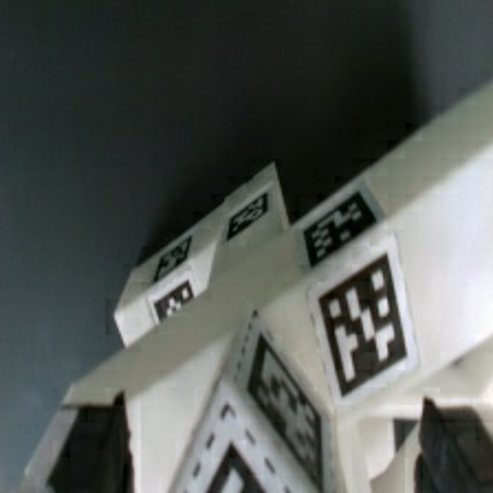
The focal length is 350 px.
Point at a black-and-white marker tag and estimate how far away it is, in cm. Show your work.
Location: (362, 318)
Endpoints: (317, 331), (408, 308)
Span in pixels = √((408 − 317)² + (331 − 308)²) = 94 px
Physical span ≈ 2.6 cm
Distance from the camera = focal length × physical span / span in pixels = 350 × 2.6 / 94 = 9.7 cm
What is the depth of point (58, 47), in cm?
18.5
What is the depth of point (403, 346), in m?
0.100
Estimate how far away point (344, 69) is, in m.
0.182
